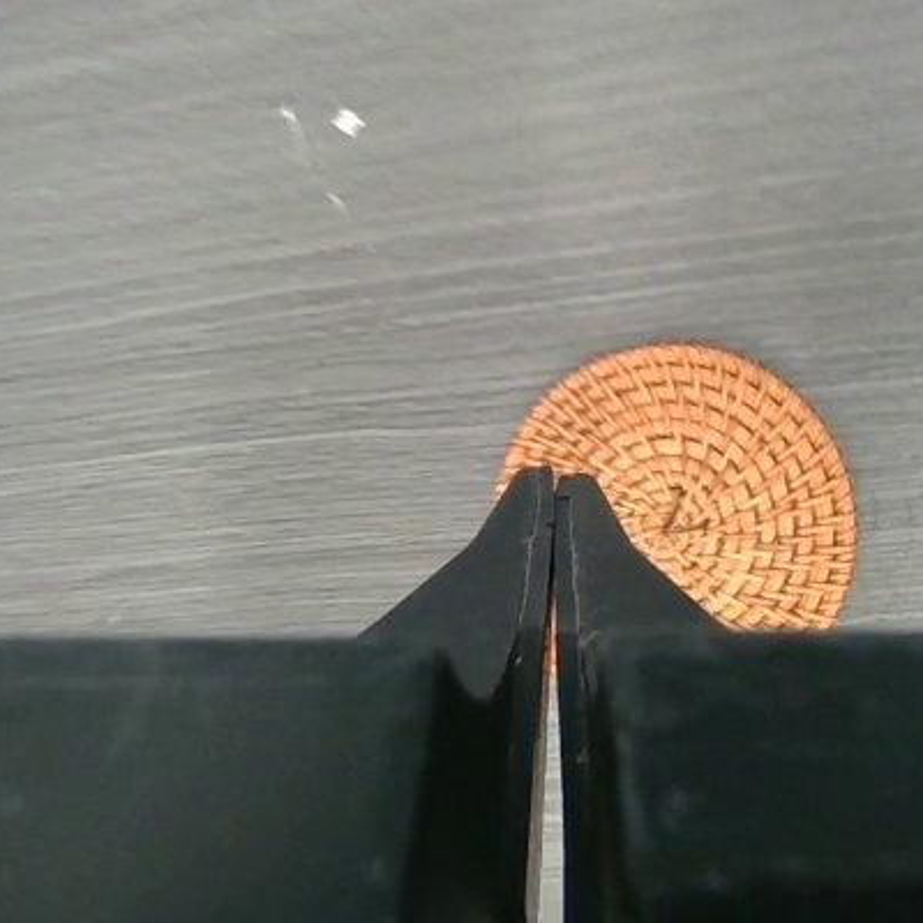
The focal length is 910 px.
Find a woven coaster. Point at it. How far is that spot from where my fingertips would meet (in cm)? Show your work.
Where the fingertips would meet: pixel (553, 488), depth ≈ 14.9 cm
Woven coaster: pixel (721, 471), depth ≈ 24.1 cm
Forward = object depth - fingertip depth = 24.1 - 14.9 = 9.2 cm
Right of the fingertips ≈ 4.3 cm
Down from the fingertips ≈ 0.7 cm
Straight-line distance = √(forward² + right² + down²) = √(9.2² + 4.3² + 0.7²) = 10.2 cm
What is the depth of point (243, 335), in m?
0.270
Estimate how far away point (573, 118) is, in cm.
26.1
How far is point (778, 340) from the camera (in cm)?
24.7
